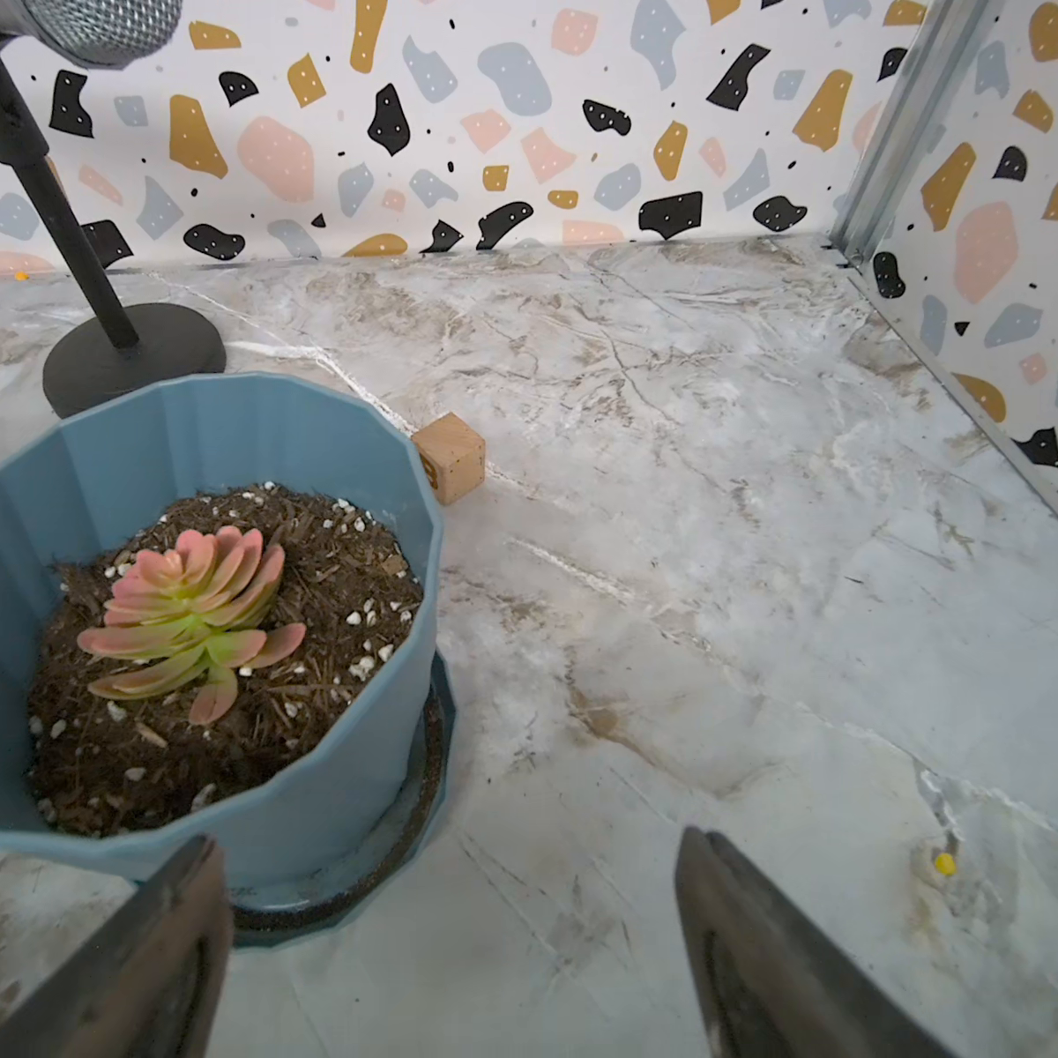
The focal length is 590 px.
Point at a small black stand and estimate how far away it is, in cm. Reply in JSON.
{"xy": [134, 346], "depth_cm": 38.0}
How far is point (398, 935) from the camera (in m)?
0.210
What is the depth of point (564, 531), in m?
0.317
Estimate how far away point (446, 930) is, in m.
0.211
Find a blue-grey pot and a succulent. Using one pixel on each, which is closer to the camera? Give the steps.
Blue-grey pot: pixel (217, 431), depth ≈ 21.1 cm
Succulent: pixel (187, 607), depth ≈ 17.5 cm
Comparison: 17.5 < 21.1
Answer: succulent
